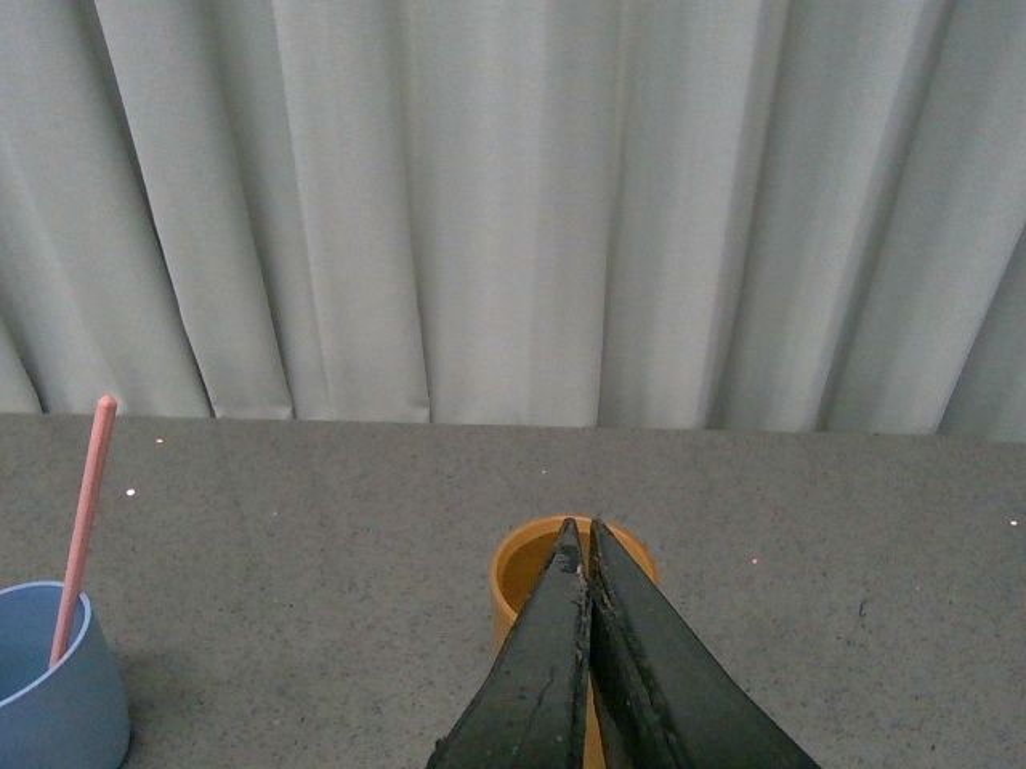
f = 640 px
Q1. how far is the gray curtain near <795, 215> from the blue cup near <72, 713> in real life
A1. 62.2 centimetres

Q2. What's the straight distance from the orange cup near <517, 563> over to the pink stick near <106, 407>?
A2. 21.6 centimetres

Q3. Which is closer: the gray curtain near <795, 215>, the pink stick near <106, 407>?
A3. the pink stick

